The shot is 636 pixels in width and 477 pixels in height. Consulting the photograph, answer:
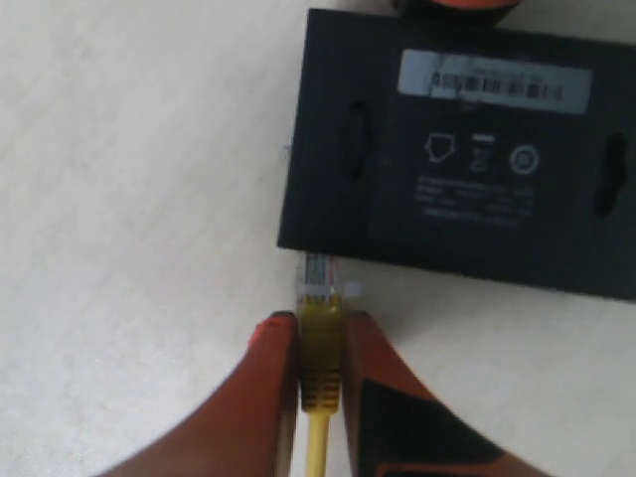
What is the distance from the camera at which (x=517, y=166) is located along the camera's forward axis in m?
0.105

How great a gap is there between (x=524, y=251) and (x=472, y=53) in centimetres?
4.4

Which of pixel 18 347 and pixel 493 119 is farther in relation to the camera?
pixel 18 347

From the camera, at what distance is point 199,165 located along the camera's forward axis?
0.132 meters

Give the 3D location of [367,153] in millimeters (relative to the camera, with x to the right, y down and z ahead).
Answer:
(11, -14, 106)

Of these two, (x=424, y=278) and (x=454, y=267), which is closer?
(x=454, y=267)

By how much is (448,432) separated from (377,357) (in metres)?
0.024

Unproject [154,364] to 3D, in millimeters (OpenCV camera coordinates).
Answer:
(-45, 41, 137)

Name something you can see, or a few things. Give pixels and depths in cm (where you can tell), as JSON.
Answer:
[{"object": "clear plug", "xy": [320, 279]}, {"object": "black box", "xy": [467, 169], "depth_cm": 10.5}, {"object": "yellow cable", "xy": [318, 382]}]

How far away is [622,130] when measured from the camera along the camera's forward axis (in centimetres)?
10.4

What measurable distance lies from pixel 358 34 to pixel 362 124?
0.019 meters

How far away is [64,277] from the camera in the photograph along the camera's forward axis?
0.443 ft

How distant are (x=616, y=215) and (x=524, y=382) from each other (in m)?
0.055

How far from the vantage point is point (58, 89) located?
0.429 feet

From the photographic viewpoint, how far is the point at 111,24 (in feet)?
0.424

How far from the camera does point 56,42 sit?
13.0 centimetres

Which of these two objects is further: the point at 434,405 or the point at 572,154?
the point at 572,154

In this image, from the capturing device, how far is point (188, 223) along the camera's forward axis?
13.3 centimetres
